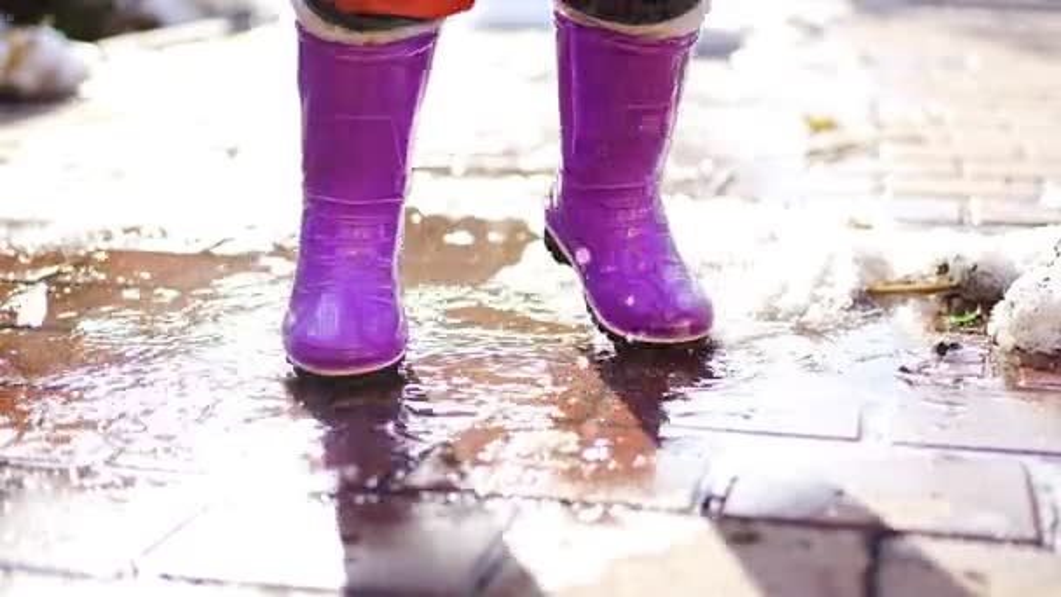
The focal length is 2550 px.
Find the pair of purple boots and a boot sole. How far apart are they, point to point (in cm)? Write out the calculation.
Pair of purple boots: pixel (576, 213), depth ≈ 171.5 cm
Boot sole: pixel (602, 323), depth ≈ 167.1 cm
Offset in the image plane ≈ 7.5 cm
Depth offset = 171.5 − 167.1 = 4.4 cm
Straight-line distance = √(offset in the image plane² + depth offset²) = √(7.5² + 4.4²) = 8.7 cm
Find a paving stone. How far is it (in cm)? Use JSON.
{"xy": [569, 465], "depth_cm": 143.5}
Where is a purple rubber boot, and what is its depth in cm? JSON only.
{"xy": [353, 203], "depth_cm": 161.0}
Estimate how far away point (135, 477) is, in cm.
142.6
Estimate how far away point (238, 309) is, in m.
1.754
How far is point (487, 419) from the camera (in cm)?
150.8
